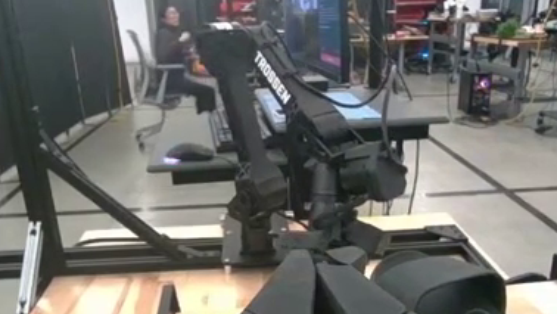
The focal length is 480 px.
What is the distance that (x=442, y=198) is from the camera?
3237 millimetres

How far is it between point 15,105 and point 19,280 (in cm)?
31.1

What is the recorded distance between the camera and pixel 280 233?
2.725ft

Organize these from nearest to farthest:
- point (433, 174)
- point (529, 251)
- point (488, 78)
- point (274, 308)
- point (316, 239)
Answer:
point (274, 308), point (316, 239), point (529, 251), point (433, 174), point (488, 78)

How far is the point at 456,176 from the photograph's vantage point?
362.1 centimetres

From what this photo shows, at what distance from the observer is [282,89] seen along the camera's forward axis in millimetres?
703

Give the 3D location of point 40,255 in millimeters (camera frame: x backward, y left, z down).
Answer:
(-790, 405, 168)

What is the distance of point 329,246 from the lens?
655 mm

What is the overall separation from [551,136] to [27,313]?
4.829 meters

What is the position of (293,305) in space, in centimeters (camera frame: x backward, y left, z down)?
(-7.5, -0.2, 2.4)

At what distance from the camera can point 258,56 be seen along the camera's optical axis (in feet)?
2.400

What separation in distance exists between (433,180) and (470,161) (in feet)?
1.848

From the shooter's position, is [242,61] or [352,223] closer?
[352,223]

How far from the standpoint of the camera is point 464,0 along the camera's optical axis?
515.7cm

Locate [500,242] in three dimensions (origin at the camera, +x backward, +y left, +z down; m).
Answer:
(-2.648, -1.224, 0.475)

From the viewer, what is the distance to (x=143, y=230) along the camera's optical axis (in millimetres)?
812

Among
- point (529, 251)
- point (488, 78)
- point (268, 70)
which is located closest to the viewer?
point (268, 70)

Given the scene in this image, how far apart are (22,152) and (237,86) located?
0.359 metres

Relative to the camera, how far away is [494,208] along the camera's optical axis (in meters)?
3.070

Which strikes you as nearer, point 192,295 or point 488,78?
point 192,295

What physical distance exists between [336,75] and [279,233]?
48.7 cm

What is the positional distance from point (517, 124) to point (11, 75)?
5.110 m

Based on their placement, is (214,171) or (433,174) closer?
(214,171)
